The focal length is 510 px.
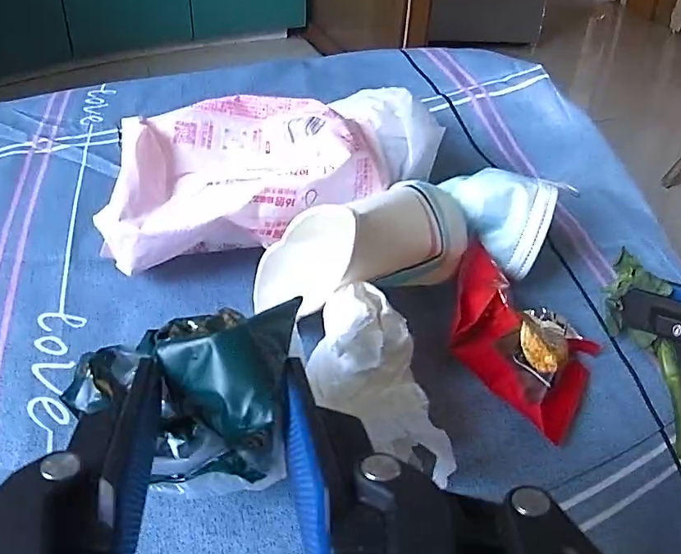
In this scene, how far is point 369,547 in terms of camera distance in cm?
6.9

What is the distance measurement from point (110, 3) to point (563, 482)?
1.725 m

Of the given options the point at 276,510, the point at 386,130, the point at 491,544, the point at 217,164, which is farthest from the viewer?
the point at 386,130

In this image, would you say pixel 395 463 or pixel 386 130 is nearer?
pixel 395 463

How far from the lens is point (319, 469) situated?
0.268ft

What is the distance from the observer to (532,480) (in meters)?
0.198

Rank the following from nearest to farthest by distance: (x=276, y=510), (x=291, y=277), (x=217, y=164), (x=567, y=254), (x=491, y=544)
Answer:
(x=491, y=544), (x=276, y=510), (x=291, y=277), (x=217, y=164), (x=567, y=254)

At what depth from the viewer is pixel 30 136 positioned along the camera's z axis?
330 mm

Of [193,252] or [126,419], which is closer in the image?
[126,419]

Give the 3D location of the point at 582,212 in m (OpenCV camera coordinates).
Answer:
(0.178, -0.043, 0.334)

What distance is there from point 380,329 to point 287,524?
8.1 centimetres

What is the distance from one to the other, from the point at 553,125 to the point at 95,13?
1.553 metres

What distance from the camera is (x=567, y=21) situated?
2.506m

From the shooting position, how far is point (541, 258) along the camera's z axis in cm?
29.5

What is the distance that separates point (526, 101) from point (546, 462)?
12.03 inches

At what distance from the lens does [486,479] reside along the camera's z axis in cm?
19.7

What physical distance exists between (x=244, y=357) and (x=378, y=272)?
85mm

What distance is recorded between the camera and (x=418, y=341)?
0.797 ft

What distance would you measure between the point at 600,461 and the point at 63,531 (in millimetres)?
227

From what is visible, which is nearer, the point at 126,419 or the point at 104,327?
the point at 126,419

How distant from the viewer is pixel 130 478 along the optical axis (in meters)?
0.075

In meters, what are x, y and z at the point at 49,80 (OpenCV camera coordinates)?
(-0.951, -0.670, 1.394)

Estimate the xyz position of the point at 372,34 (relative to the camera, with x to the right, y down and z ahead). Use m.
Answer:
(0.124, -0.703, 1.370)
